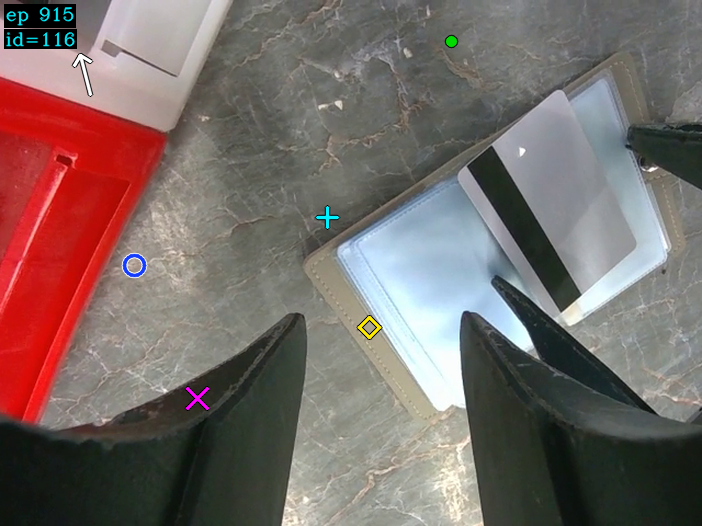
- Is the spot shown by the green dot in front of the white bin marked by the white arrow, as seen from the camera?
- No.
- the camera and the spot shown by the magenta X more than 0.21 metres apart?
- No.
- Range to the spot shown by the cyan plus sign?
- Around 0.188 metres.
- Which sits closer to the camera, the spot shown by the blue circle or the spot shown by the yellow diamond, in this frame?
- The spot shown by the blue circle.
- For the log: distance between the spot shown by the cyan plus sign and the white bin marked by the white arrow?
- Around 0.098 metres.
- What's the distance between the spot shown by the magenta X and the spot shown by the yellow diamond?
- Around 0.128 metres.
